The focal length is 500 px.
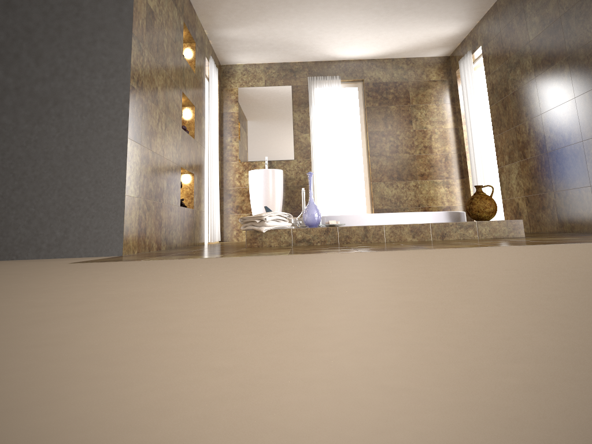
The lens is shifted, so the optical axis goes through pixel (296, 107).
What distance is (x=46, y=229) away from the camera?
3015mm

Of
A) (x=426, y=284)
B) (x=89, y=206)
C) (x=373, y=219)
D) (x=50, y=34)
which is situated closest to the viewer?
(x=426, y=284)

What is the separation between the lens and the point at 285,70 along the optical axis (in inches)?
286

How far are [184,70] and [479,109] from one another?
13.5 ft

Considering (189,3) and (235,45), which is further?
(235,45)

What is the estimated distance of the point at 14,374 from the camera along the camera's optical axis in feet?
1.32

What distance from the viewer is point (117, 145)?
3134mm

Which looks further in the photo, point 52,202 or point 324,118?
point 324,118

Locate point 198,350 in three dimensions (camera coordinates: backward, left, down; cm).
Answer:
(-46, 9, 22)

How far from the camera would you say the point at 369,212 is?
686 cm

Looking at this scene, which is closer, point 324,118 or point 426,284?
point 426,284

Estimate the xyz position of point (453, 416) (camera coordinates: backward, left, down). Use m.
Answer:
(-0.28, -0.09, 0.17)

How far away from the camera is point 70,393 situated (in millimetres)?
347

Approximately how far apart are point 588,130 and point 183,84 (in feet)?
11.5

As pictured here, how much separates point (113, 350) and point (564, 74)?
4489 mm

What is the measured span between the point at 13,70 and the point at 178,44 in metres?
1.60

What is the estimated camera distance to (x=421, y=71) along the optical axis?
7.24 m

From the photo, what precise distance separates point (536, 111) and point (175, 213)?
3.45 meters

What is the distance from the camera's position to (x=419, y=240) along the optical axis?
11.7 ft

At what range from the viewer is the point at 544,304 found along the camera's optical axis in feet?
2.12

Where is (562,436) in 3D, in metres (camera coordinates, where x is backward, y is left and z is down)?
(-0.25, -0.13, 0.16)

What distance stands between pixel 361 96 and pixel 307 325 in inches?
267

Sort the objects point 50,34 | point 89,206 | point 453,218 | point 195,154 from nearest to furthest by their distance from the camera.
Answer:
point 89,206, point 50,34, point 453,218, point 195,154
